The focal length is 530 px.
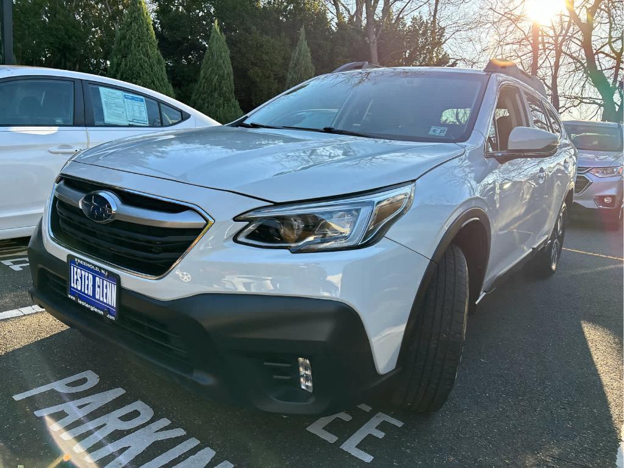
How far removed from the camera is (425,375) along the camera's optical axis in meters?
2.16

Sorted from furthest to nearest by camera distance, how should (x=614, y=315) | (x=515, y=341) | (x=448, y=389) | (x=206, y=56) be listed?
(x=206, y=56), (x=614, y=315), (x=515, y=341), (x=448, y=389)

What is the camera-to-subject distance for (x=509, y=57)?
67.7 feet

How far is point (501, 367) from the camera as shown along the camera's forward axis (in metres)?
3.00

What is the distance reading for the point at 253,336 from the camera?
1764mm

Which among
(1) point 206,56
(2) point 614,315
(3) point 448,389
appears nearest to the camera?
(3) point 448,389

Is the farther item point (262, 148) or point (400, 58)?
point (400, 58)

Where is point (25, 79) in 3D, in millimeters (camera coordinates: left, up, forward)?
(2252, 1213, 4184)

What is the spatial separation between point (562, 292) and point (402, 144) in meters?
2.85

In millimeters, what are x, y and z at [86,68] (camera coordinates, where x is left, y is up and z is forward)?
(10170, 7473, 24062)

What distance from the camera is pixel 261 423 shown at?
2.24 meters

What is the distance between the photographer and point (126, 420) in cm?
220

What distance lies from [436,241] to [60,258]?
60.8 inches

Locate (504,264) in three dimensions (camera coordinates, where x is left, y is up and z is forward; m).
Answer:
(-1.16, -0.18, 3.22)

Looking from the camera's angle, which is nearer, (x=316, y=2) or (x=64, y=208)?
(x=64, y=208)

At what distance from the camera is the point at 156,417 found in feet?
7.34

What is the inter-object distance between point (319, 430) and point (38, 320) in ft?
6.10

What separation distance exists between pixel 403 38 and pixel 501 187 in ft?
86.2

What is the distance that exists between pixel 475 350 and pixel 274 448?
1.61 meters

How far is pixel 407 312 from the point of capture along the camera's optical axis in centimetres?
199

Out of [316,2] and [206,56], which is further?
[316,2]

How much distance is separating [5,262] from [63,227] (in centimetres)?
226

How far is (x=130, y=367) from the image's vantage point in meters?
2.62
